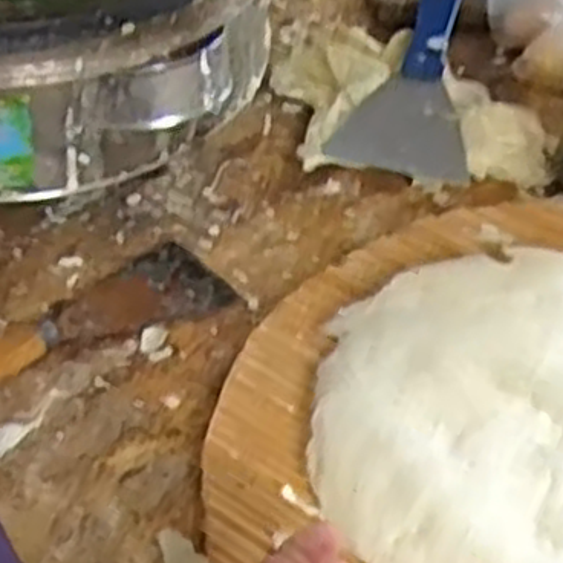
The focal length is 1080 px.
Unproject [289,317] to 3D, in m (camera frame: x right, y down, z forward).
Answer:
(0.004, 0.021, 0.616)

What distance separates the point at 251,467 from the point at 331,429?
0.146 ft

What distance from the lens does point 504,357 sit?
58.2cm

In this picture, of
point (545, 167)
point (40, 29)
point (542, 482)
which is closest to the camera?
point (542, 482)

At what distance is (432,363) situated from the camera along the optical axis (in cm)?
57.5

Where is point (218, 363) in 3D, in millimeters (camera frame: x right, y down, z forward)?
(-36, 47, 612)

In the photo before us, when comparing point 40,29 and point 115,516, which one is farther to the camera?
point 40,29

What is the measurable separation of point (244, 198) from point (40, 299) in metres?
0.158

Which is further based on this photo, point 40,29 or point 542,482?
point 40,29

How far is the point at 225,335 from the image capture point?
0.627m

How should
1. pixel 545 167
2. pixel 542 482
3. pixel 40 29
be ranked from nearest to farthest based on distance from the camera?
pixel 542 482 < pixel 40 29 < pixel 545 167

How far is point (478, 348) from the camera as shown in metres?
0.584

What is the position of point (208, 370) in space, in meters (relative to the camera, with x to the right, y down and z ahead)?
(-0.041, 0.051, 0.608)

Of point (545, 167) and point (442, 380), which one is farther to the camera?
point (545, 167)

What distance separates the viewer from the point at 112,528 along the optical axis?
1.706 ft

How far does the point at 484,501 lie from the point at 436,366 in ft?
0.286

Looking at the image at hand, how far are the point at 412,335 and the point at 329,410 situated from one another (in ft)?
0.225

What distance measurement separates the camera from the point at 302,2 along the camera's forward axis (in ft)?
3.047

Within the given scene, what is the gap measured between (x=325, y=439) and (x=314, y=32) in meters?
0.444

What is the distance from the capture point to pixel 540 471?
1.721 feet

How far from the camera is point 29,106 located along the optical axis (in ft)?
2.048

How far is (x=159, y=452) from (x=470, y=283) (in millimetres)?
201

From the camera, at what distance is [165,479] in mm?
546
